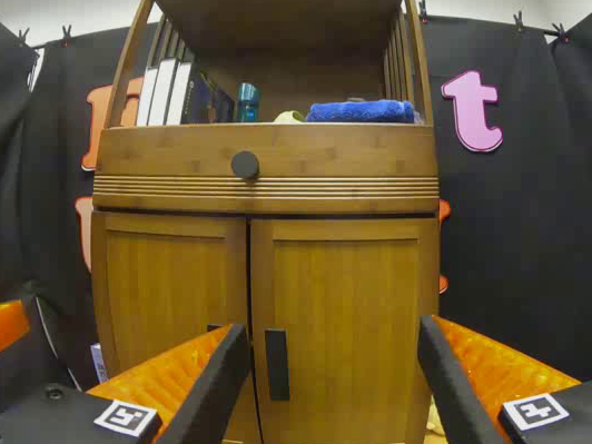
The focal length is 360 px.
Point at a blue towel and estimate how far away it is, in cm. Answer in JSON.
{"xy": [382, 109], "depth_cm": 58.0}
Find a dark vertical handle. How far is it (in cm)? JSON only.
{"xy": [277, 371], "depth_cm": 42.8}
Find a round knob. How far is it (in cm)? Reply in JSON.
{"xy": [243, 161], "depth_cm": 48.1}
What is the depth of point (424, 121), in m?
0.57
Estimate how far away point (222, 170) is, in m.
0.51
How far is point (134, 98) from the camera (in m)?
0.93
